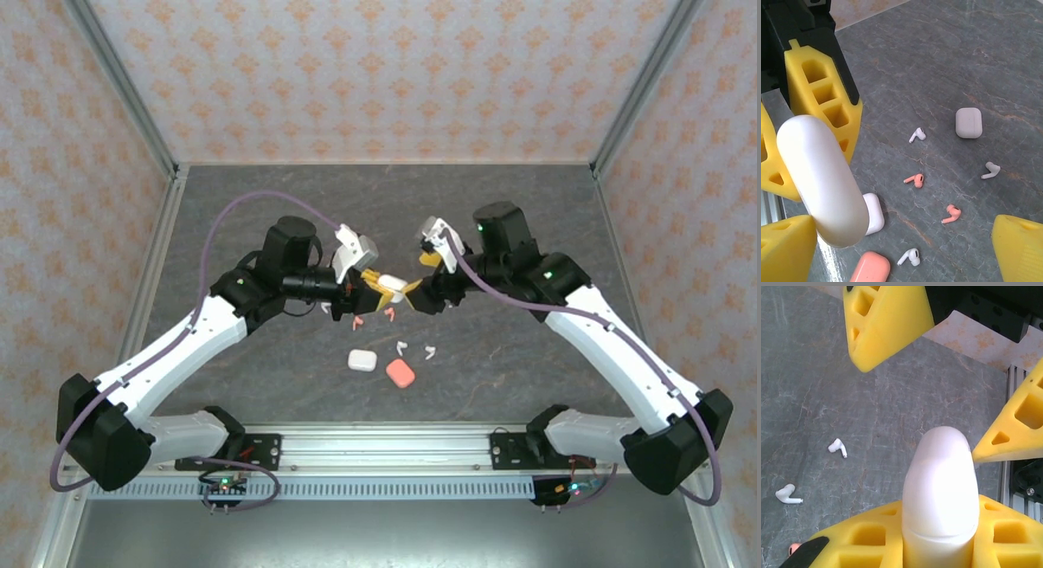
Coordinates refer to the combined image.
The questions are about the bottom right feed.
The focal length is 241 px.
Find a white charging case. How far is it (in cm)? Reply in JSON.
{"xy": [939, 488], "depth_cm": 6.0}
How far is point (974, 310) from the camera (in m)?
0.15
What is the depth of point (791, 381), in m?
0.43
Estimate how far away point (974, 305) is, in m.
0.14
